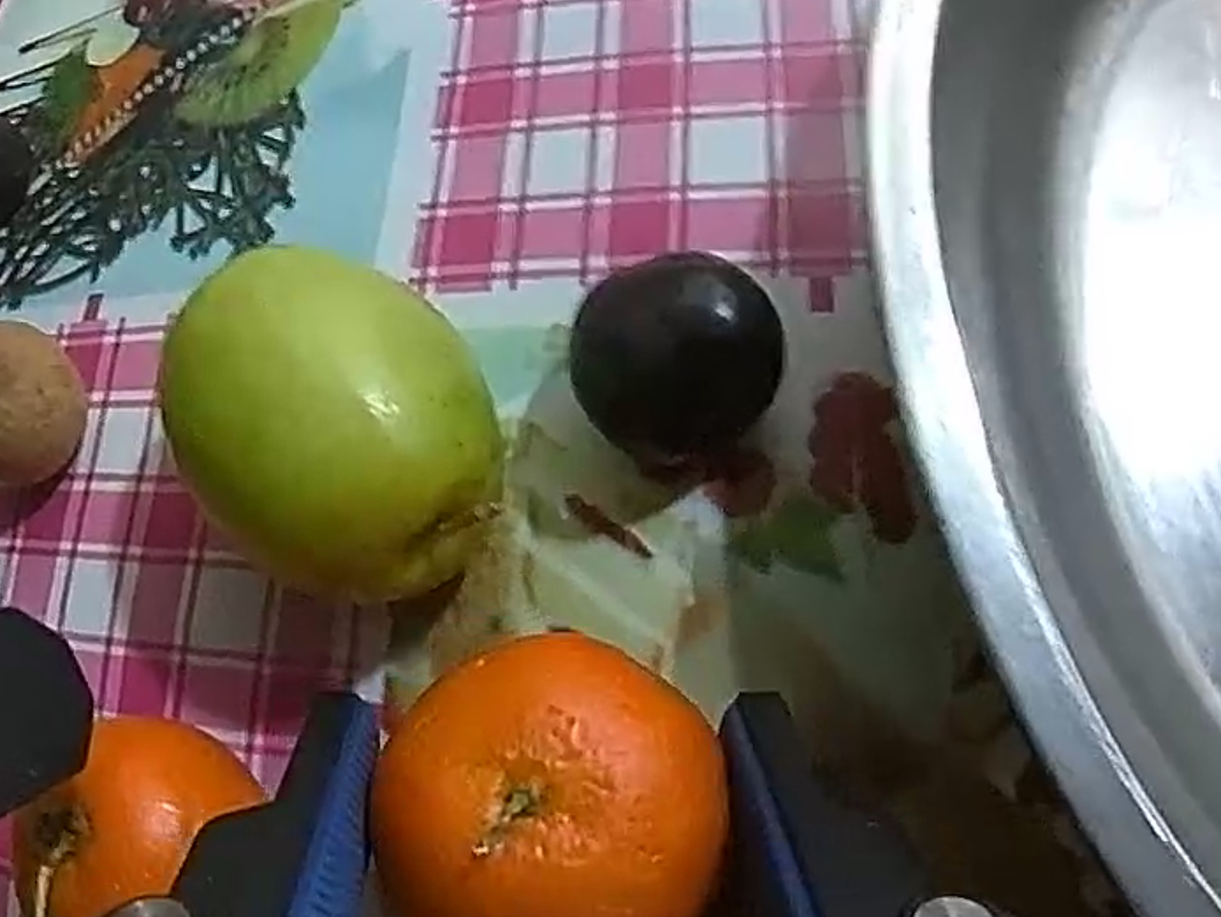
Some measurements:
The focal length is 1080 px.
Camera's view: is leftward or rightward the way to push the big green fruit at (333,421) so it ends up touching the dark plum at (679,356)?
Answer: Rightward.
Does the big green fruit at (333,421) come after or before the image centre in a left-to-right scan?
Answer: Before.
